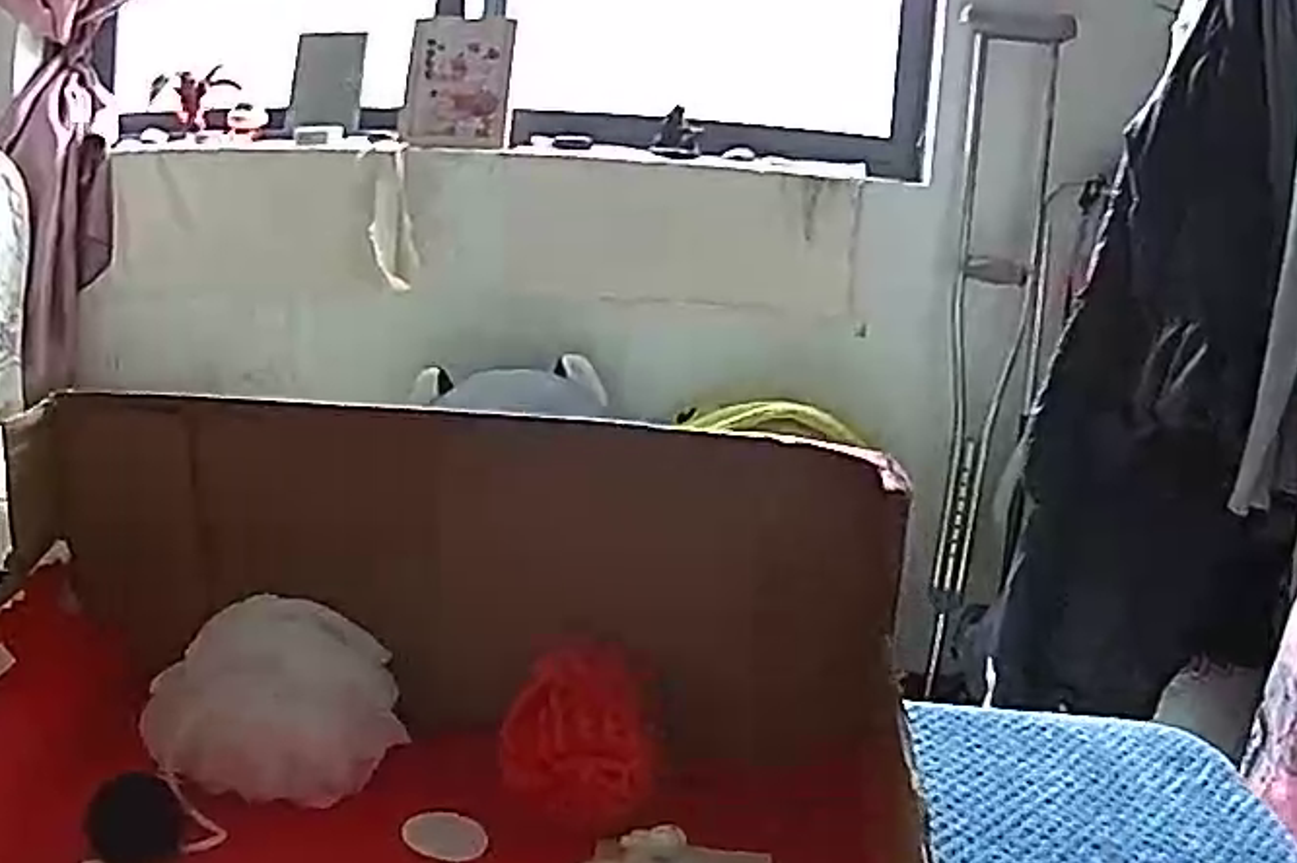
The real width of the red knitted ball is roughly 6 cm.
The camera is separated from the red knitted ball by 42 cm.
